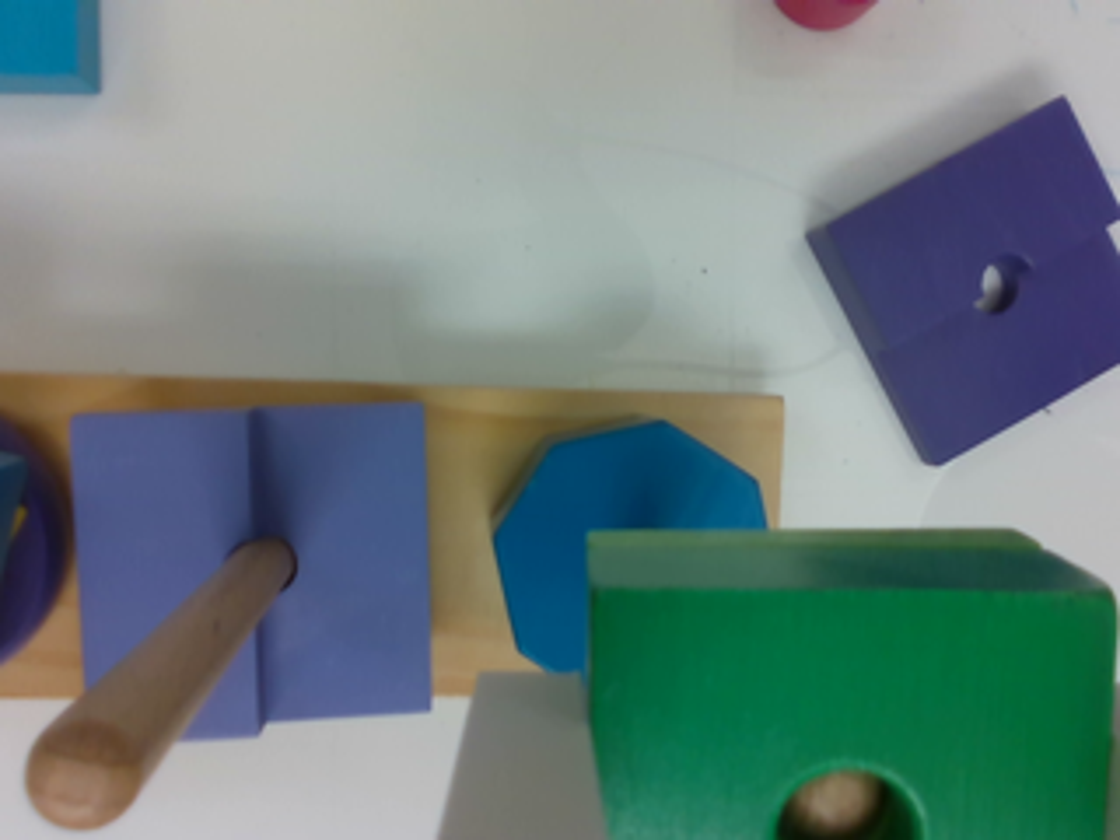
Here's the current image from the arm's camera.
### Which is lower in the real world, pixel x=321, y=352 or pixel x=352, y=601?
Pixel x=321, y=352

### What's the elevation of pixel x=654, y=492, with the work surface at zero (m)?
~0.047 m

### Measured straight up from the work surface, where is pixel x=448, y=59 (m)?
~0.000 m

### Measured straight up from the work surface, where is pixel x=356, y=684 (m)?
~0.048 m

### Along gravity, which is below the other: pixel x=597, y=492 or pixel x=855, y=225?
Pixel x=855, y=225

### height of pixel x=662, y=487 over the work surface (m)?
~0.047 m

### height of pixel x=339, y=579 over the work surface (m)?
~0.048 m

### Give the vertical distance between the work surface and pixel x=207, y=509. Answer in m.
~0.057 m

